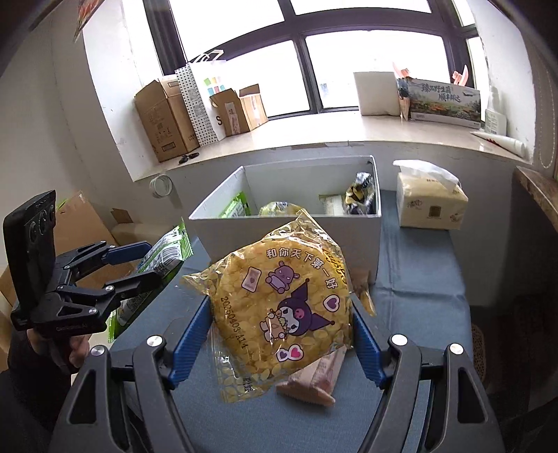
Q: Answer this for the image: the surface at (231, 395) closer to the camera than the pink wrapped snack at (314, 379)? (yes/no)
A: Yes.
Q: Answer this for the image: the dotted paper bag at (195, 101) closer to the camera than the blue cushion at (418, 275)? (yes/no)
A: No.
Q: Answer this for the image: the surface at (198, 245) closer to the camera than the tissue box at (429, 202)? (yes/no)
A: No.
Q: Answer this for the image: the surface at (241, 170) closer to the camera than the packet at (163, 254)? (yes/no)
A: No.
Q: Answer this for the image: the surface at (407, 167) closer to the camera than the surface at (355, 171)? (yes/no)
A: Yes.
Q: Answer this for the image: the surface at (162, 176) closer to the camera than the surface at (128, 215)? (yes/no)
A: Yes.
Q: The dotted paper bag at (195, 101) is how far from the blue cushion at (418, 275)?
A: Approximately 955 mm.
